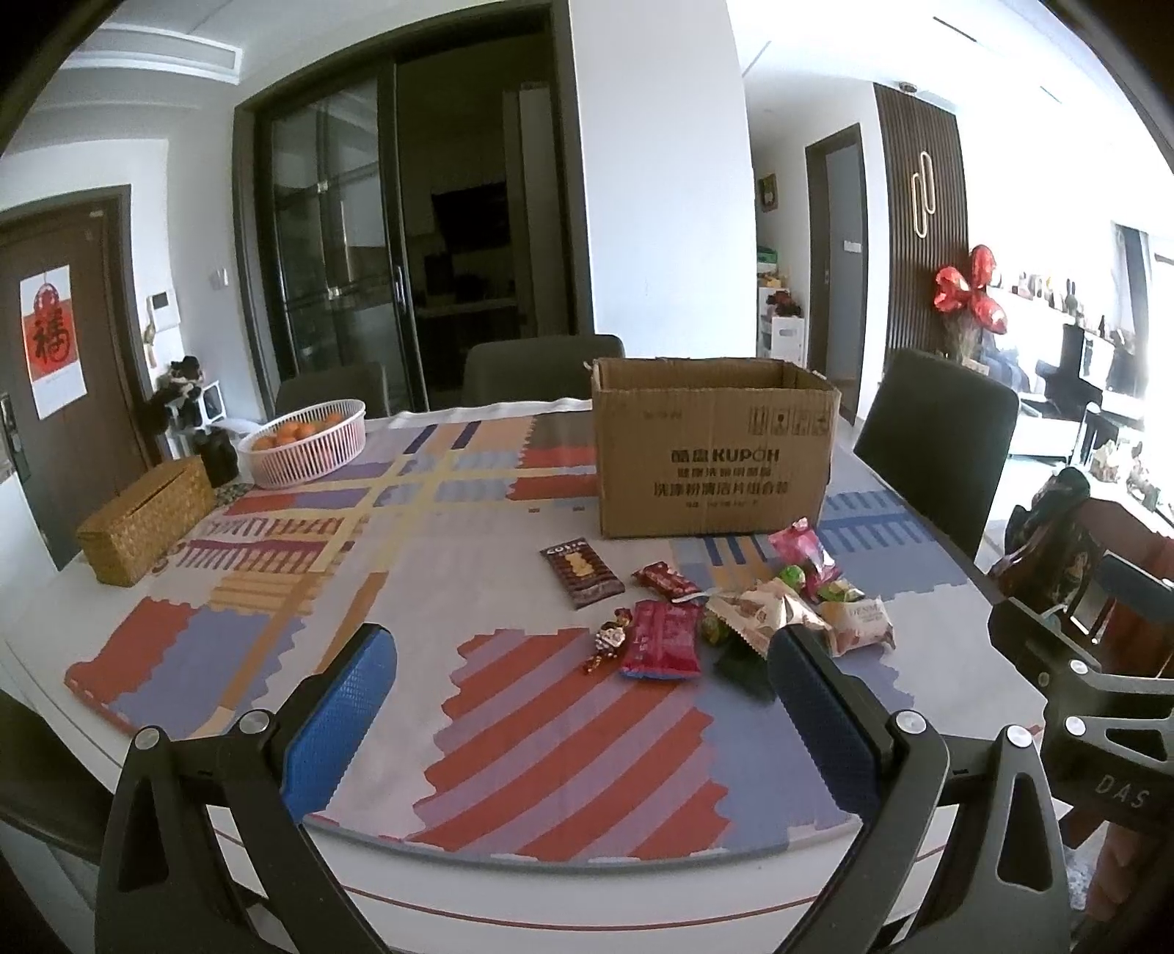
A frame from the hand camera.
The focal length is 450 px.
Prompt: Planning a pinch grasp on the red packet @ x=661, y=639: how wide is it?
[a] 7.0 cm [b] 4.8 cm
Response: [b]

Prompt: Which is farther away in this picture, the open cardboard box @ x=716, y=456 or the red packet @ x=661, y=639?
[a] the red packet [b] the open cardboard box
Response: [b]

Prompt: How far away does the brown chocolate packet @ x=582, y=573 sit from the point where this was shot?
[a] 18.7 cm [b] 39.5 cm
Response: [b]

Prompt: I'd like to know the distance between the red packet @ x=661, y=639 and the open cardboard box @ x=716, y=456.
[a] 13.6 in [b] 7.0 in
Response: [b]

